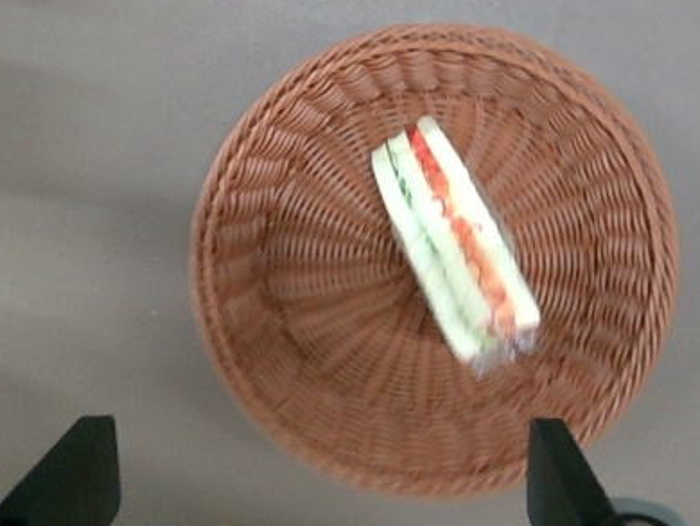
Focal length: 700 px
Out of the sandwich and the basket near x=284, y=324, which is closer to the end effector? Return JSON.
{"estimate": "sandwich"}
